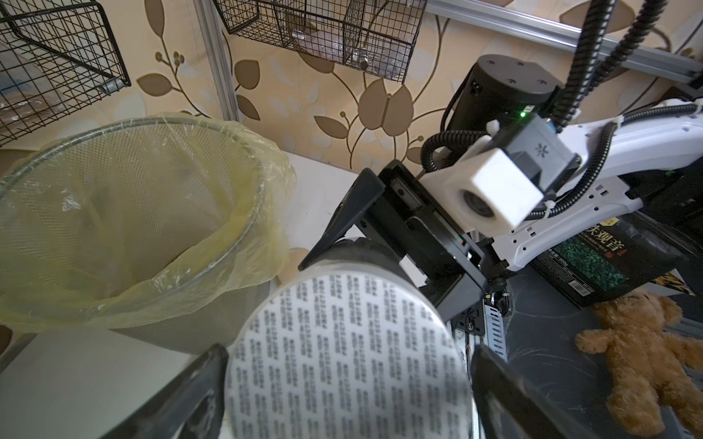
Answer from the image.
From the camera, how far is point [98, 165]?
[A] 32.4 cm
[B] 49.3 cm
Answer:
[A]
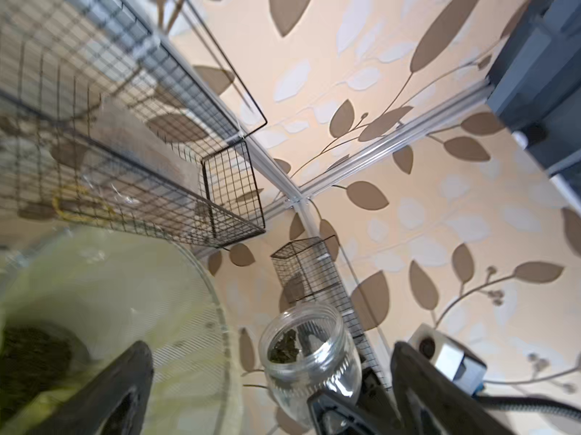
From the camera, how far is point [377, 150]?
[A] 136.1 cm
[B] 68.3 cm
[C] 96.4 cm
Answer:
[B]
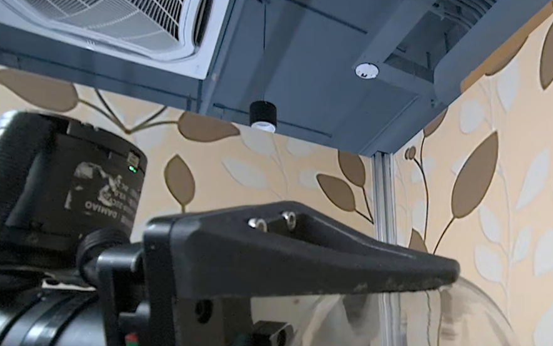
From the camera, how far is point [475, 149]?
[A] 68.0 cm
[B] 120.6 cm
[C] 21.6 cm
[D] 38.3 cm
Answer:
[A]
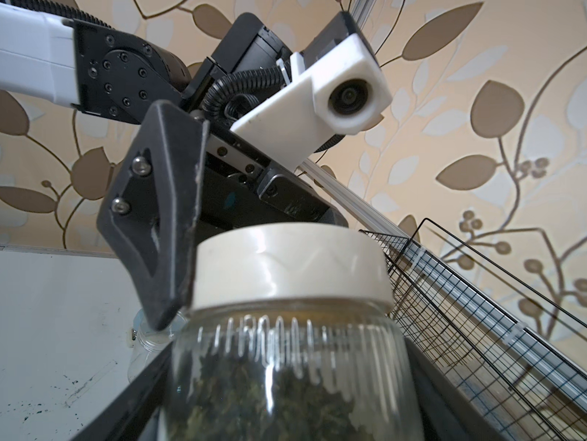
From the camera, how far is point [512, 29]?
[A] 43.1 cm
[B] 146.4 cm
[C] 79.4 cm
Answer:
[A]
